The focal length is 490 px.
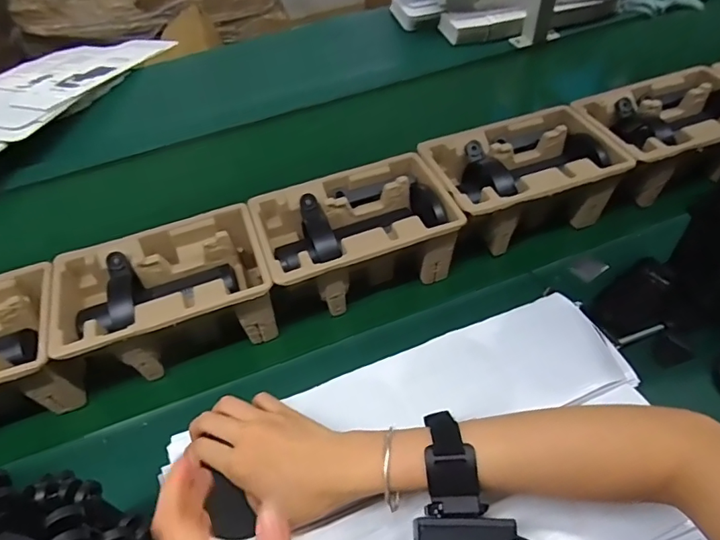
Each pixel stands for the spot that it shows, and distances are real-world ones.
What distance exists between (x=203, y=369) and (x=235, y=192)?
633 millimetres

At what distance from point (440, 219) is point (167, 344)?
351mm

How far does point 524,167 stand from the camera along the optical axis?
0.651 meters

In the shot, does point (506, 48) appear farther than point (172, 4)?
No

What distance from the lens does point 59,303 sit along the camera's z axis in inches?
20.19

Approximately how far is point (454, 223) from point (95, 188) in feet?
2.722

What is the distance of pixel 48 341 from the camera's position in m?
0.478

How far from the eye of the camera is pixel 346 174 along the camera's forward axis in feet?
2.038

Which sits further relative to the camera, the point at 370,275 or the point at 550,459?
the point at 370,275

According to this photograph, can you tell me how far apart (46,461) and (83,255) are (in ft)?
0.718

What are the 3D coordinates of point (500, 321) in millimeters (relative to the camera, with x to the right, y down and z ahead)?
(136, 50, 480)

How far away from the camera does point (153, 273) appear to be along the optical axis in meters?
0.554

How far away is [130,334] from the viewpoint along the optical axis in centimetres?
48.5

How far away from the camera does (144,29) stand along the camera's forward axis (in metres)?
1.824

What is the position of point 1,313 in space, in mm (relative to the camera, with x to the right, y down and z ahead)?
(-385, 46, 518)

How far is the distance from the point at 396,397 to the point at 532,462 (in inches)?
5.29

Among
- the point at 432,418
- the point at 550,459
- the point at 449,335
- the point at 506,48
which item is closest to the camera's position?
the point at 550,459

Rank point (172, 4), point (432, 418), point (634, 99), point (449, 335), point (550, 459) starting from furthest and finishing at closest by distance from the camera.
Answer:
point (172, 4), point (634, 99), point (449, 335), point (432, 418), point (550, 459)

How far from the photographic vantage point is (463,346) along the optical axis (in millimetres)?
468

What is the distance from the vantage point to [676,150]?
0.590m

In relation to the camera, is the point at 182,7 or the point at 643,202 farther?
the point at 182,7

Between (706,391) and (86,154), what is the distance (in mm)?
1086

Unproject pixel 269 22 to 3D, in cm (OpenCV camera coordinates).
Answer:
(-35.9, -98.2, 193.8)
